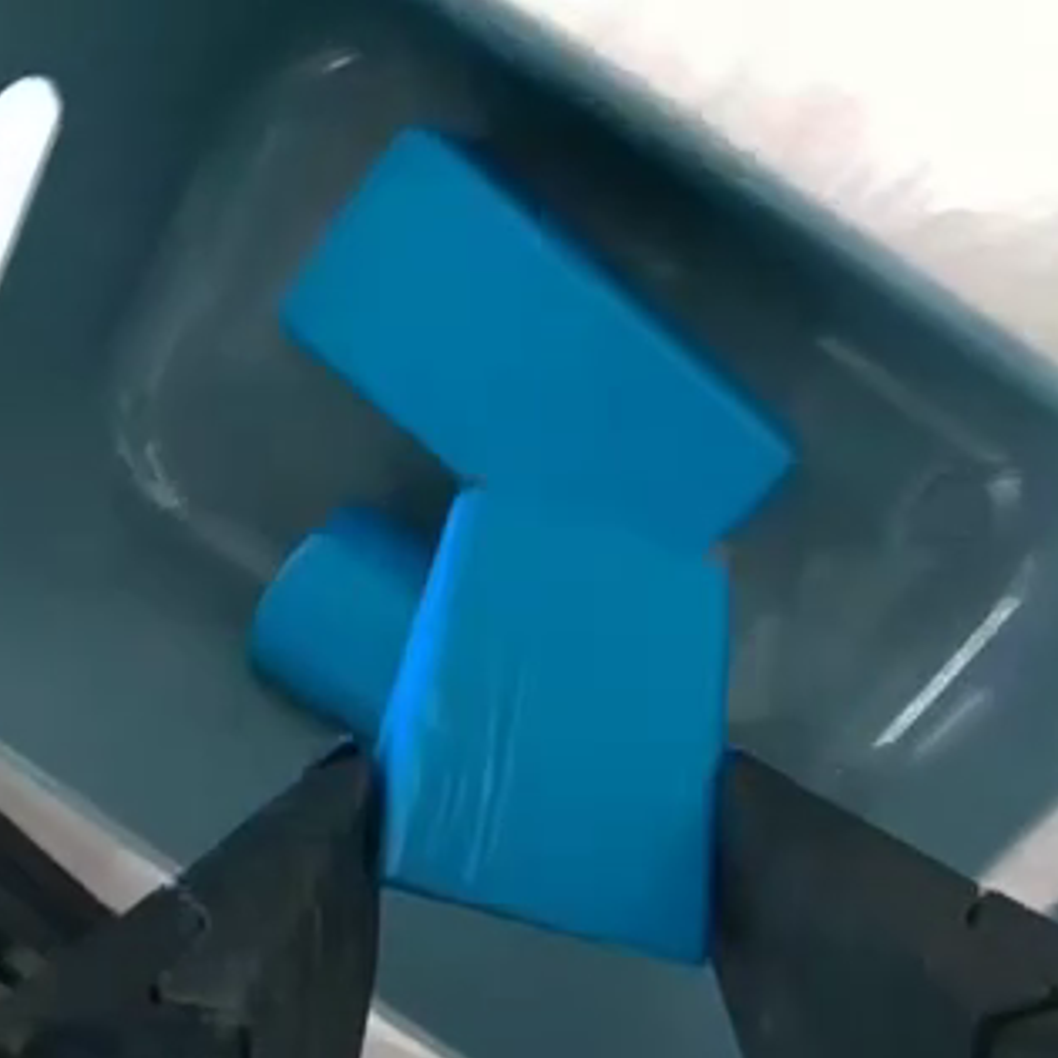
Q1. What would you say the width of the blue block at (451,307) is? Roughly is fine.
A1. The true width of the blue block at (451,307) is 3 cm.

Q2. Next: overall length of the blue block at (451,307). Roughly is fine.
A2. From one end to the other, the blue block at (451,307) is roughly 6 cm.

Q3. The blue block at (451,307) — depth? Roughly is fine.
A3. The blue block at (451,307) is at a depth of 13 cm.

